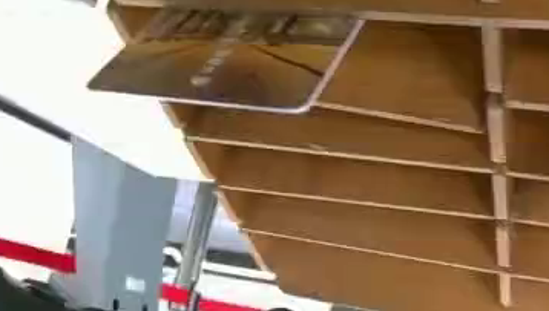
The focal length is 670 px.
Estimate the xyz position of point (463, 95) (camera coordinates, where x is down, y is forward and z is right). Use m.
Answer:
(-0.016, 0.175, 0.051)

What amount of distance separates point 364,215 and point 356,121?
48mm

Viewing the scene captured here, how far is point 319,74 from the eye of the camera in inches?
5.59

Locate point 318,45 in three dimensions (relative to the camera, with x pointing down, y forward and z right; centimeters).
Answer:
(-2.5, 15.2, 1.0)

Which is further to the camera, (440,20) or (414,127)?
(414,127)

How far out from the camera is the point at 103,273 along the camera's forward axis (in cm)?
152.5

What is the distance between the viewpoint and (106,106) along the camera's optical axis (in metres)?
0.566

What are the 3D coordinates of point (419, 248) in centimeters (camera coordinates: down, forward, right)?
(3.2, 22.4, 5.0)

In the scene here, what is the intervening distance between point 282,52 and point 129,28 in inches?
2.32

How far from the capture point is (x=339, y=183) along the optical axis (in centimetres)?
22.4

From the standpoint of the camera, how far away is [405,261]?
247 mm

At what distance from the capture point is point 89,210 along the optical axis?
5.257ft

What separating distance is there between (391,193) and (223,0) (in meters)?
0.083

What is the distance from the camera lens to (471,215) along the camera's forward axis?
20.0cm

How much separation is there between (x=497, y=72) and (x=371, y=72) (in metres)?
0.043

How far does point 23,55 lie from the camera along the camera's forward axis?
1.595ft

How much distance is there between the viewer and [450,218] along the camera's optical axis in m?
0.225

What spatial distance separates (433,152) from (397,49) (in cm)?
3.1

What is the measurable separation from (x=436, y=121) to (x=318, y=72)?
0.153 ft
